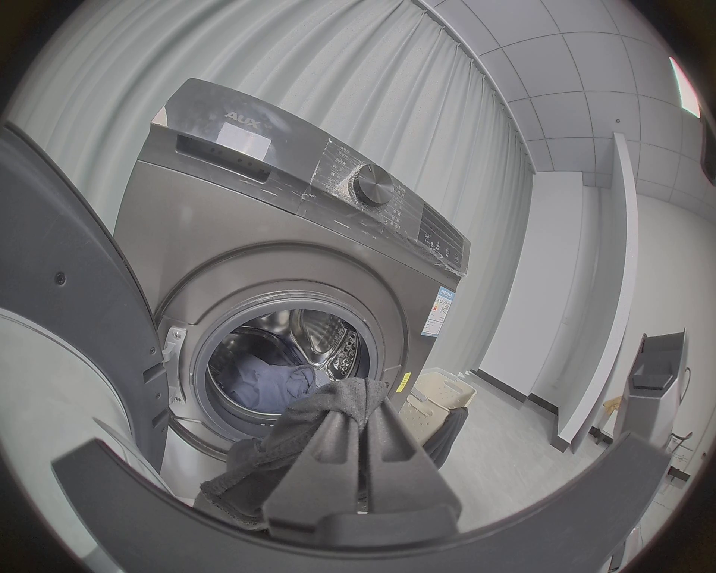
1. Going by depth from the camera, is point column 206, row 398 the nearer one relative to point column 427, row 269?
Yes
2. Going by depth from the camera, is point column 509, row 140 the nearer one relative to point column 231, row 130?
No
3. Going by depth from the camera, is point column 487, row 312 the nearer one relative to point column 285, row 214?
No
4. Find the real distance, not the image one, between point column 326, row 333 and point column 285, row 214. [cm] Roughly is fine. Answer in a sentence.
The distance separating point column 326, row 333 and point column 285, row 214 is roughly 49 cm.
5. Estimate the distance between the camera and point column 326, row 333. [cm] Roughly is fine. Answer in a sentence.
Point column 326, row 333 is at a depth of 64 cm.
